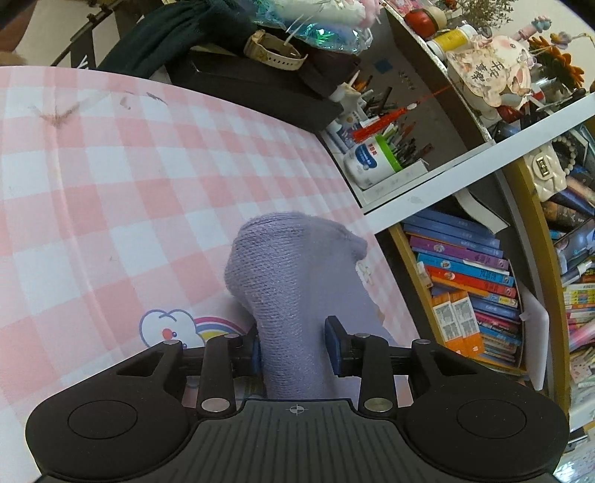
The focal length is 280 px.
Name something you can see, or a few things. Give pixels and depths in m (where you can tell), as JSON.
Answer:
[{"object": "pen holder", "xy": [376, 156], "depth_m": 0.517}, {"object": "sweater", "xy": [290, 282]}, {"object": "watch", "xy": [275, 51], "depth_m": 0.328}, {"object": "black box", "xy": [260, 88], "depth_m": 0.299}]

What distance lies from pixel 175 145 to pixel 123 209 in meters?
0.074

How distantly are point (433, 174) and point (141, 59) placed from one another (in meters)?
0.511

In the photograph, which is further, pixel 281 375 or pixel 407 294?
pixel 407 294

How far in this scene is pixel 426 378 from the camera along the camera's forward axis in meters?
0.069

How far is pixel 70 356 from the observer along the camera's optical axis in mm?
75

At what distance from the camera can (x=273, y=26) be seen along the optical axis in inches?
10.76

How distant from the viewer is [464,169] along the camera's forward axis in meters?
0.402

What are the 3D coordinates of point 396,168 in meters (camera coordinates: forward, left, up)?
(0.522, -0.202, 0.181)

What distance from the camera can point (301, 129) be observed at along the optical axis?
429 millimetres

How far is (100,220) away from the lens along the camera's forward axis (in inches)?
4.30

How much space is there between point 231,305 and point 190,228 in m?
0.052

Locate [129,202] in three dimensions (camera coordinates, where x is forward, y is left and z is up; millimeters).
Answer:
(127, 90, 29)

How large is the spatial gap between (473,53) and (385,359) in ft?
1.848

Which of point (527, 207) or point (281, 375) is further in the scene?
point (527, 207)

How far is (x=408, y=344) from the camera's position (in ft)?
1.372

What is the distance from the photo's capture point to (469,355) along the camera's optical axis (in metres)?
0.497

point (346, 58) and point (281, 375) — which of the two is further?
point (346, 58)
